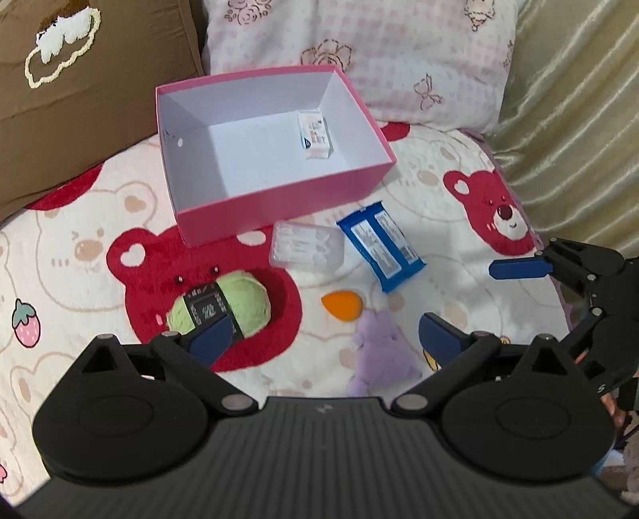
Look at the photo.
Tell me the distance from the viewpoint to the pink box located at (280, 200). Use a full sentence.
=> The camera depth at the pink box located at (280, 200) is 33.6cm.
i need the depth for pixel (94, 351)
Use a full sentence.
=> Measured from the camera, pixel (94, 351) is 7.0cm away.
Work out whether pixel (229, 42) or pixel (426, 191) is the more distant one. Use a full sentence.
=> Depth comparison of pixel (229, 42) and pixel (426, 191): the farther is pixel (426, 191).
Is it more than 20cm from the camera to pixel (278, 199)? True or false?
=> true
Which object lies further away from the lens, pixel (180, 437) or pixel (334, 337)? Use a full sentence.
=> Between pixel (180, 437) and pixel (334, 337), the more distant from the lens is pixel (334, 337).
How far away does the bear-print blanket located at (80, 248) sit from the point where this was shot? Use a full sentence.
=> Looking through the camera, the bear-print blanket located at (80, 248) is about 31.7cm away.
